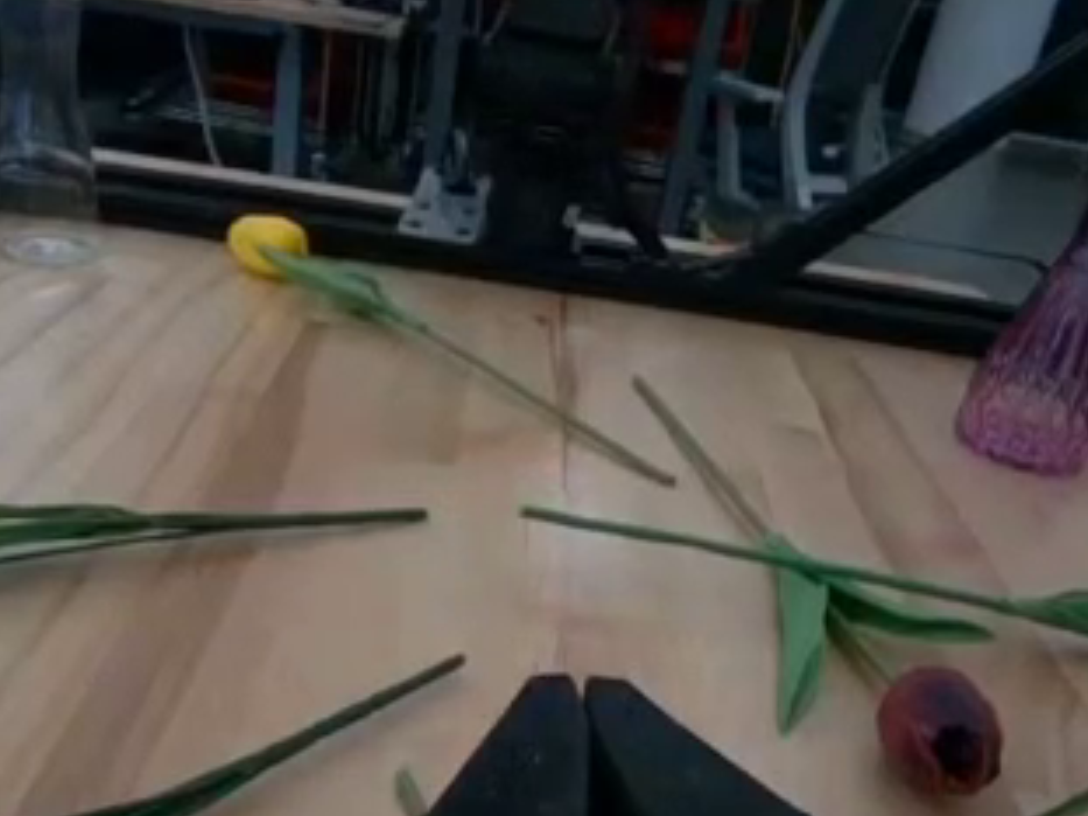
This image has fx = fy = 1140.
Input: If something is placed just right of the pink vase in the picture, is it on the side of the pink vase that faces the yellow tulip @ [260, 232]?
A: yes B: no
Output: B
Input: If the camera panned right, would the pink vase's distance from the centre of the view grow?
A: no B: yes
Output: A
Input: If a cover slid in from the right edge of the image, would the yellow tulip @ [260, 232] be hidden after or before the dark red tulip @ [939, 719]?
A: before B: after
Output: B
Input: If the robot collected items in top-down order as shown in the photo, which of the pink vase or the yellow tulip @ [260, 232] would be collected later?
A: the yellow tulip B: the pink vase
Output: B
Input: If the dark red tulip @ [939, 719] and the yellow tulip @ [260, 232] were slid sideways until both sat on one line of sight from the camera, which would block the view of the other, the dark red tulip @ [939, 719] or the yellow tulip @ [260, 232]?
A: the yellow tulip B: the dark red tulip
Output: B
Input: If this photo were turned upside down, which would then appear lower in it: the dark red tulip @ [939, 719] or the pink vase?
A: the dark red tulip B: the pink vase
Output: B
